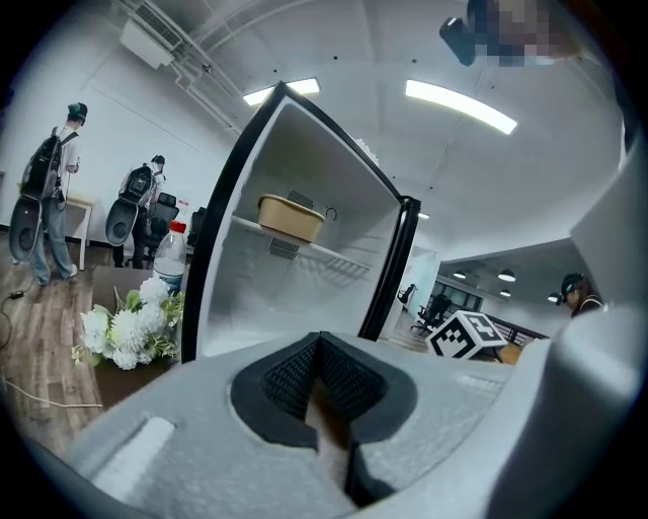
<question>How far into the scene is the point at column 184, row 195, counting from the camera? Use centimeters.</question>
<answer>226.1 cm</answer>
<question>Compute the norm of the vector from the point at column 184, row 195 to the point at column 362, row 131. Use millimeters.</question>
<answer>3819 mm</answer>
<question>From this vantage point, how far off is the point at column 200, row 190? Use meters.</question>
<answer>2.517 m</answer>
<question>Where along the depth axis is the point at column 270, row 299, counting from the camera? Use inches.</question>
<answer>17.4 in</answer>
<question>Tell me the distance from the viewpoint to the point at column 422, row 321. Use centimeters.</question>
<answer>354.7 cm</answer>
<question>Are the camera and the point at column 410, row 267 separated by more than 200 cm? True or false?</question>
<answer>true</answer>
